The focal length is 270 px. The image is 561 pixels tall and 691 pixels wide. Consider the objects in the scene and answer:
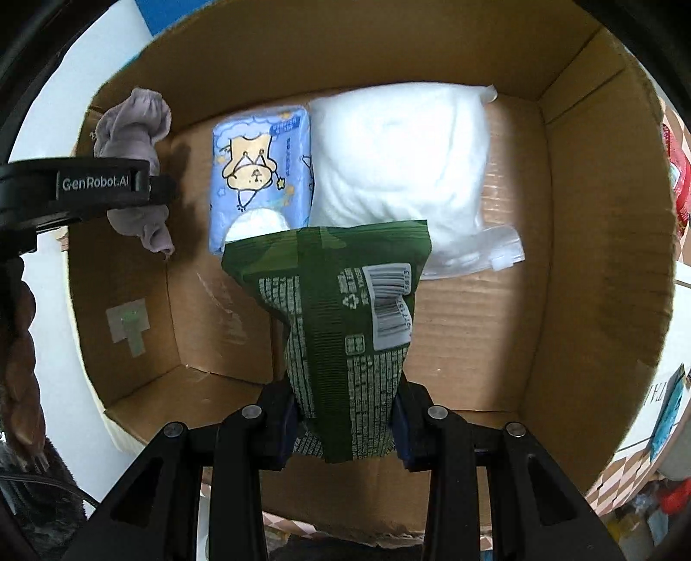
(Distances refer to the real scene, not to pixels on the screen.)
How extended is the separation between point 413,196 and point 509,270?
95mm

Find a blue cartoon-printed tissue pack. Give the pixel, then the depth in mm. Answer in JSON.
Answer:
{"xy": [258, 172], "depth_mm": 135}

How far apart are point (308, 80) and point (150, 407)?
0.879 ft

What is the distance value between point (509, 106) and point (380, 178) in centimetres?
12.4

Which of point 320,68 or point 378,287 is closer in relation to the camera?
point 378,287

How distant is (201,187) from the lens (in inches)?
7.18

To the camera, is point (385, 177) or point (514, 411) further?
point (514, 411)

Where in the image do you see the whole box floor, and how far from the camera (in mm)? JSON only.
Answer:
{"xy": [467, 337], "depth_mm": 161}

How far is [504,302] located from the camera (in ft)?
0.492

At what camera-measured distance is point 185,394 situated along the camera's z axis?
0.618ft

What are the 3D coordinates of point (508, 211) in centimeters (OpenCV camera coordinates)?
(10.4, -5.1, 13.6)

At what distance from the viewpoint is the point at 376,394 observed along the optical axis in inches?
3.40

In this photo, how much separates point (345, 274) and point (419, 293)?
3.73 inches

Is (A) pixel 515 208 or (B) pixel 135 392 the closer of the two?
(A) pixel 515 208

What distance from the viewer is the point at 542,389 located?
5.60 inches

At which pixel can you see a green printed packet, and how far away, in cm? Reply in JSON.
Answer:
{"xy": [340, 319], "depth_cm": 7.9}

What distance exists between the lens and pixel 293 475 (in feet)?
0.424

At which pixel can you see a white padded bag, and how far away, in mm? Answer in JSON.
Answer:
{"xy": [401, 172], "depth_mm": 97}

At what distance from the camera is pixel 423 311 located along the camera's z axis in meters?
0.165

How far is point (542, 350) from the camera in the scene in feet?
0.481

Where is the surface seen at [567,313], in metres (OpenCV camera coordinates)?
(0.146, 0.013, 0.126)
